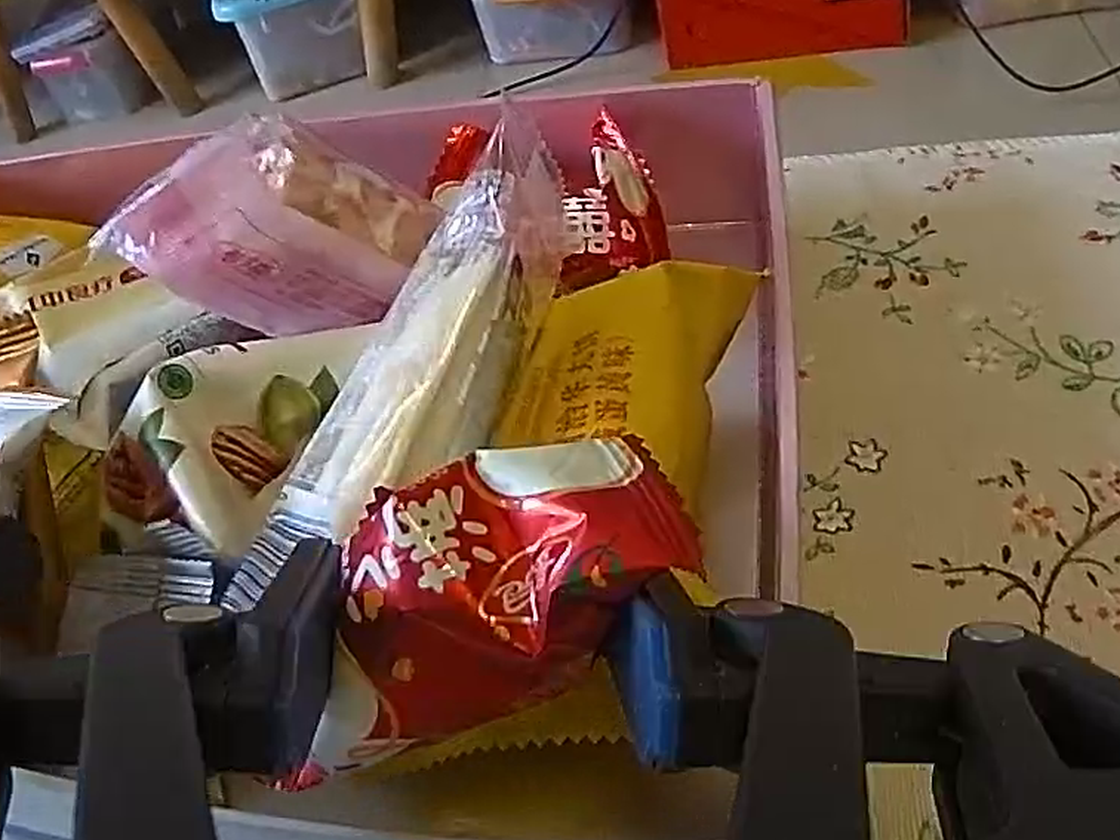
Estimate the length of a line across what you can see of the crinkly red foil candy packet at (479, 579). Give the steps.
Real size ≈ 2.9 cm
Endpoints: (438, 471), (528, 704)
Apparent size = √((528 − 438)² + (704 − 471)²) = 250 px
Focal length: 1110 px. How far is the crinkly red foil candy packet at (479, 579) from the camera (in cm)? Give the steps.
Distance = focal length × real size / apparent size = 1110 × 2.9 / 250 = 12.9 cm
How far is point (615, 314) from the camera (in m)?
0.212
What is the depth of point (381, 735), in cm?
12.8
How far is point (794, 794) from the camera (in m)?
0.066
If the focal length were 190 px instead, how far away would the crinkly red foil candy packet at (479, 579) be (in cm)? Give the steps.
Distance = focal length × real size / apparent size = 190 × 2.9 / 250 = 2.2 cm
